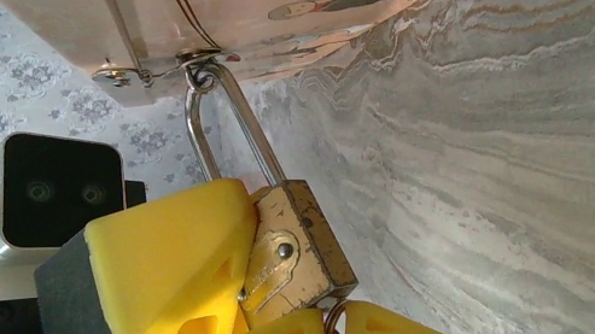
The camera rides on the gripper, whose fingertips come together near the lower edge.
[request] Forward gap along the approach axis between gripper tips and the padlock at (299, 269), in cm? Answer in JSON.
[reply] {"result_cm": 0.6}
